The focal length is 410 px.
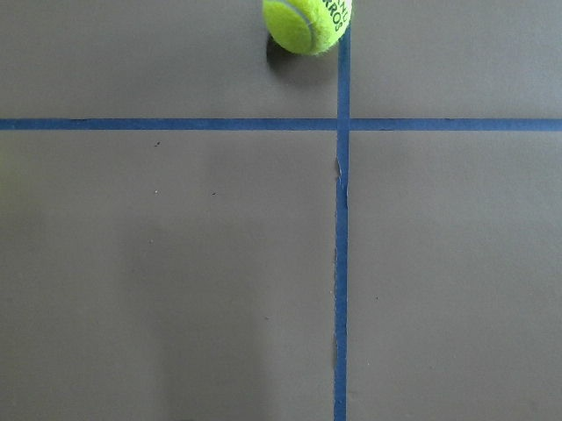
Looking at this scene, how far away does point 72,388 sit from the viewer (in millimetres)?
352

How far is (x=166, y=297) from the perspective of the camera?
350 mm

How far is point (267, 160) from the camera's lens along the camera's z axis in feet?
1.140

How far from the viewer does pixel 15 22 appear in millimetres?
357

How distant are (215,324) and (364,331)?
127mm

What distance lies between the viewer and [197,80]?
350mm

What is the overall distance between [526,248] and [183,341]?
11.83 inches

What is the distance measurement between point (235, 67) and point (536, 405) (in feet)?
1.252

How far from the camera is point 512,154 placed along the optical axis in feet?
1.114

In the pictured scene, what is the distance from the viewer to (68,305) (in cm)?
35.3

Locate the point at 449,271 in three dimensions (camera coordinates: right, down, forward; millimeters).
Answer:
(140, 52, 341)

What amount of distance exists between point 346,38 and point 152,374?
332 millimetres

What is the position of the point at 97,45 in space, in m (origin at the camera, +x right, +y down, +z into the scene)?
(-0.161, -0.144, 0.354)

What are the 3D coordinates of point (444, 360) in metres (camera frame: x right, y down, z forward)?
(0.136, 0.127, 0.340)

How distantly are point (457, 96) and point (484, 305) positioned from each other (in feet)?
0.580

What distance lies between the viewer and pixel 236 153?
0.349 m

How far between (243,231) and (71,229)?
15.1 cm

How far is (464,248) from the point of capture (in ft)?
1.117
